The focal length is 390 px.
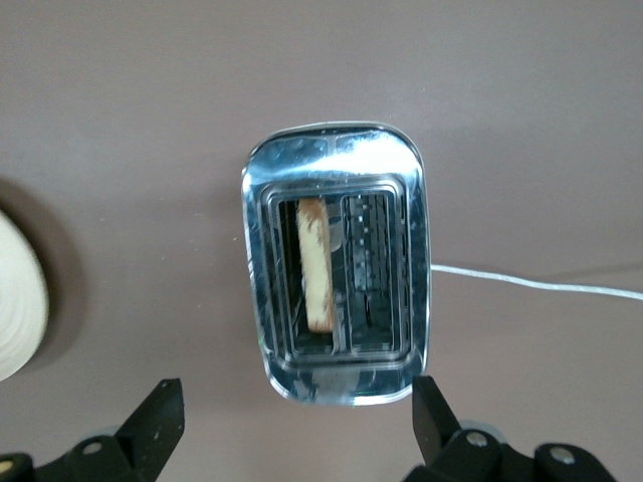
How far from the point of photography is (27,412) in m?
0.60

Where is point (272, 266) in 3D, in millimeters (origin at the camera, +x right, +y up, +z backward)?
(-43, -20, -331)

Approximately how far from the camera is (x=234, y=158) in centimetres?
49.2

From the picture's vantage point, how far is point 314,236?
0.30 metres

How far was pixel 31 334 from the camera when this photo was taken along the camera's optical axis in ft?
1.73

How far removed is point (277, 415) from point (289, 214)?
376 millimetres

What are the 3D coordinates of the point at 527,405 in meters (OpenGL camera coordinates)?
(0.289, -0.231, -0.547)

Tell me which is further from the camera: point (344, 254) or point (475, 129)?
point (475, 129)

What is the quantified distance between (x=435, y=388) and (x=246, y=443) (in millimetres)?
550

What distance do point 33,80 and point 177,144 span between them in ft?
0.64

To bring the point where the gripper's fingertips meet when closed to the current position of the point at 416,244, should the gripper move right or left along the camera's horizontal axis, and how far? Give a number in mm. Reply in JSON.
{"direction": "right", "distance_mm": 87}

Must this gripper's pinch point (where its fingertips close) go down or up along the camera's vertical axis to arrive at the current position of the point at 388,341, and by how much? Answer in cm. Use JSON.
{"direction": "down", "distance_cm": 3.1}

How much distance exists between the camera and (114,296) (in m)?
0.55

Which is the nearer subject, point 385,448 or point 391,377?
point 391,377

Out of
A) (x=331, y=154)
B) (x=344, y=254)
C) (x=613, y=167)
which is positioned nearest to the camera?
(x=331, y=154)

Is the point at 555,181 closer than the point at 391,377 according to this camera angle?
No

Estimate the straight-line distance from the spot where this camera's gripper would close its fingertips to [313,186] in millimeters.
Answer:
181

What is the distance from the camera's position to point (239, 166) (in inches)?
19.46

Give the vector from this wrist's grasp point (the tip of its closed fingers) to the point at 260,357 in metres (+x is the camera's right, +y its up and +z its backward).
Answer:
(-0.080, -0.106, -0.393)

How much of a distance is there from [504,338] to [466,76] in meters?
0.34

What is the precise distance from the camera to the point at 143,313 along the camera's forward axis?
21.70 inches

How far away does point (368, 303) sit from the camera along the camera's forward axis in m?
0.43

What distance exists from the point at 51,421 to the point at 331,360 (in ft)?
1.75

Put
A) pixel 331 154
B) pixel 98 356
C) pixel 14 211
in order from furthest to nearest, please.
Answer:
pixel 98 356 → pixel 14 211 → pixel 331 154

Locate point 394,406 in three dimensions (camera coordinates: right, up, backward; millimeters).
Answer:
(102, -237, -561)

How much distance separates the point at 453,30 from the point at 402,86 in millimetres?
83

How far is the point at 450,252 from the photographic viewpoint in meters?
0.50
